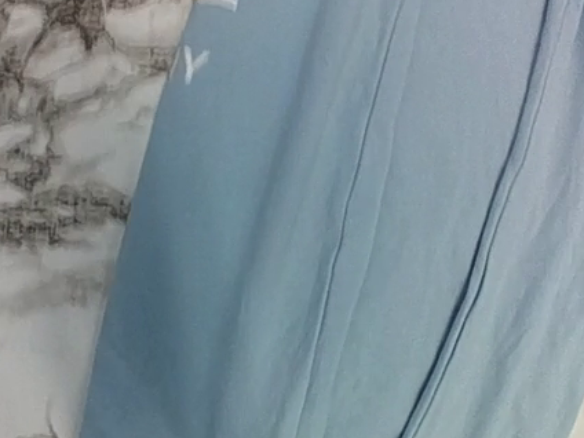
How far does the camera sit from the spot at 171,258? Tell me briefly.
Answer:
Roughly 174 mm from the viewpoint.
How far does the camera sit from the spot at 210,243? Tell me briefly.
Answer:
Roughly 178 mm from the viewpoint.
How far does the camera sit from the spot at 283,84? Tell me briefly.
Answer:
Roughly 184 mm from the viewpoint.
How far does the camera sit from the spot at 81,240? Tell me briefly.
Answer:
Roughly 166 mm from the viewpoint.
How far does the camera sit from the spot at 193,4? Tell me briefly.
Answer:
Roughly 176 mm from the viewpoint.
